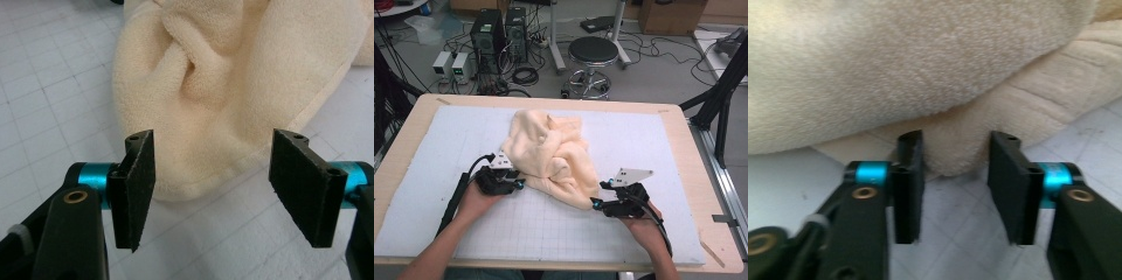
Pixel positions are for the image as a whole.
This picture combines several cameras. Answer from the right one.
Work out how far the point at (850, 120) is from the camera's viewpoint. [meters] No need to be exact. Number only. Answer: 0.09
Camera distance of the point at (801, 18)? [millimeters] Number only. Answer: 94
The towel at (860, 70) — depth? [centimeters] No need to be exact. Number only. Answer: 8
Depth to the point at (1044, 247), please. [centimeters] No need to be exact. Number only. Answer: 10
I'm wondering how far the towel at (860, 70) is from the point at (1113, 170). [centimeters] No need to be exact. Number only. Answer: 11
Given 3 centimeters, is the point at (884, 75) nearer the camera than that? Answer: no
